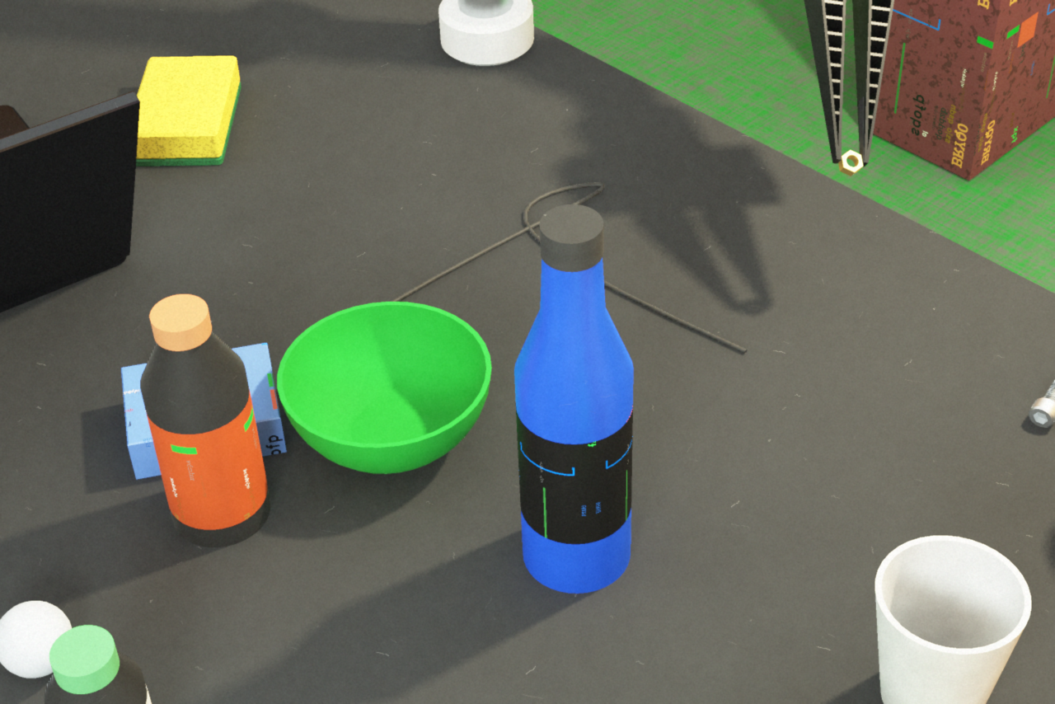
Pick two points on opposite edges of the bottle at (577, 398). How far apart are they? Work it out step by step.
True span ≈ 5.8 cm
Opposite edges: (516, 398), (632, 398)
Apparent span = 632 − 516 = 116 px
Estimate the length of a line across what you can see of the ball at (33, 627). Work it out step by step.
True span ≈ 3.9 cm
Opposite edges: (14, 673), (45, 602)
Apparent span = √((45 − 14)² + (673 − 602)²) = 77 px
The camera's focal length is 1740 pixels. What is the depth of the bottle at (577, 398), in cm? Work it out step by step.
Distance from the camera = focal length × true span ÷ apparent span = 1740 × 5.8 ÷ 116 = 87.0 cm
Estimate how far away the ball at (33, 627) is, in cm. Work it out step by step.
Distance from the camera = focal length × true span ÷ apparent span = 1740 × 3.9 ÷ 77 = 88.1 cm
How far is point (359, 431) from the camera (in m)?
1.041
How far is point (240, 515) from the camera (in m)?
0.971
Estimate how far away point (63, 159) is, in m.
1.006
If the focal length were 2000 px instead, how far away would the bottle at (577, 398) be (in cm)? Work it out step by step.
Distance from the camera = focal length × true span ÷ apparent span = 2000 × 5.8 ÷ 116 = 100.0 cm
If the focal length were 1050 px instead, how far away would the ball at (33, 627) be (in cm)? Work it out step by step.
Distance from the camera = focal length × true span ÷ apparent span = 1050 × 3.9 ÷ 77 = 53.2 cm
